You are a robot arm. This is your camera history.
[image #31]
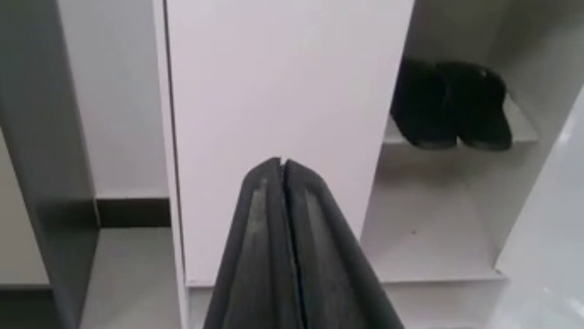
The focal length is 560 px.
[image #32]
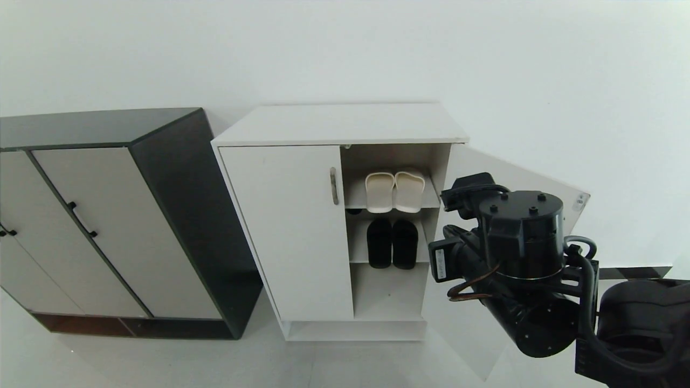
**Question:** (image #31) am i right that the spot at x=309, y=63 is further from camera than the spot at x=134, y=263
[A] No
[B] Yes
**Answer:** [A]

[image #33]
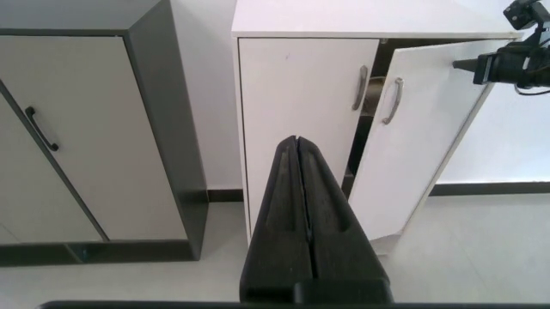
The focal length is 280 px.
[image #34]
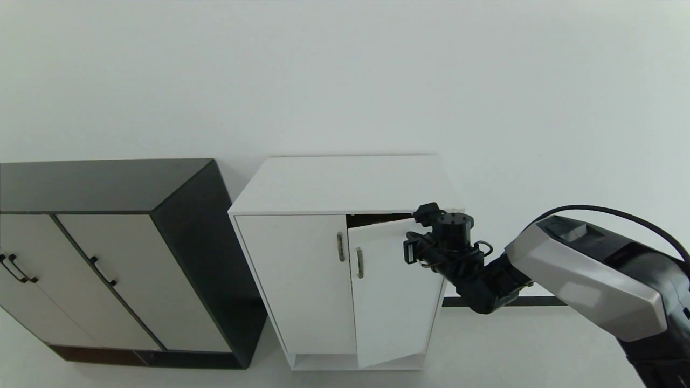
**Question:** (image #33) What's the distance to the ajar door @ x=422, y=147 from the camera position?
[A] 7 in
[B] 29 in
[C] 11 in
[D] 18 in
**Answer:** [B]

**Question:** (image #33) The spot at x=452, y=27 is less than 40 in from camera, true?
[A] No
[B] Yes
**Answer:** [B]

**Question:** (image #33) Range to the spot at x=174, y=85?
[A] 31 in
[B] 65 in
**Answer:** [A]

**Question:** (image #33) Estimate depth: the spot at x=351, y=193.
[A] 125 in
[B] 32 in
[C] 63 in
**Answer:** [B]

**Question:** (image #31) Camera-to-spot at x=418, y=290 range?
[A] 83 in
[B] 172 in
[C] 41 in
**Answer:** [C]

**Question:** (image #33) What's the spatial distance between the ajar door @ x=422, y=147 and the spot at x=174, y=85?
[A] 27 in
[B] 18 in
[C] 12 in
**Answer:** [A]

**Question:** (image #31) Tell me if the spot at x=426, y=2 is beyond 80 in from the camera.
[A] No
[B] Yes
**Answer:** [A]

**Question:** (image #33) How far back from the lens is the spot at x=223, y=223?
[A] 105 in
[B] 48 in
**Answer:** [B]

